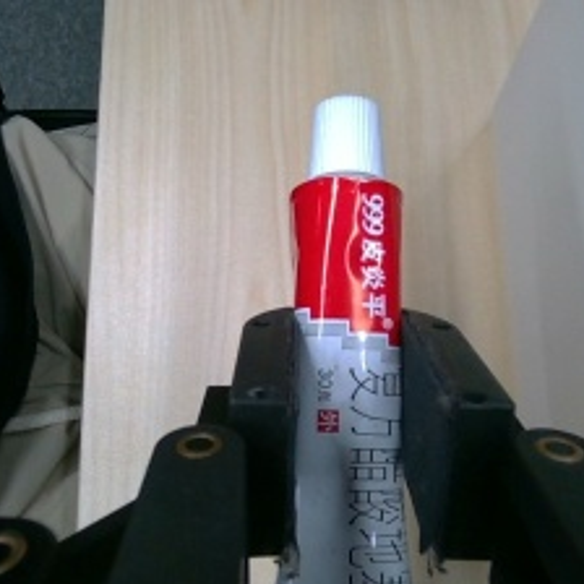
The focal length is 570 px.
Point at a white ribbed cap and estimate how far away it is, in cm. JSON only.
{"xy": [345, 123], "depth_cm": 12.2}
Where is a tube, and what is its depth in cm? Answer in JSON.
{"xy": [345, 580], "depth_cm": 8.8}
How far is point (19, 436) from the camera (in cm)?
31.1
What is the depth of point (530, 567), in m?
0.07
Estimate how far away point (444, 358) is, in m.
0.09
